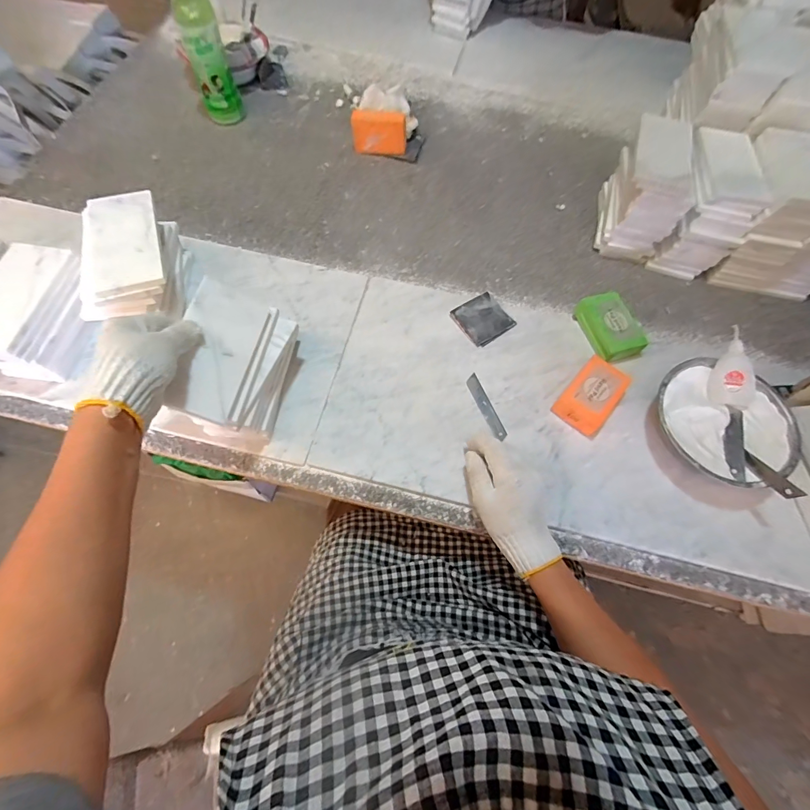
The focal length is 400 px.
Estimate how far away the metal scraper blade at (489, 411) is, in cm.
53.1
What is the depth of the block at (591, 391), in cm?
52.5
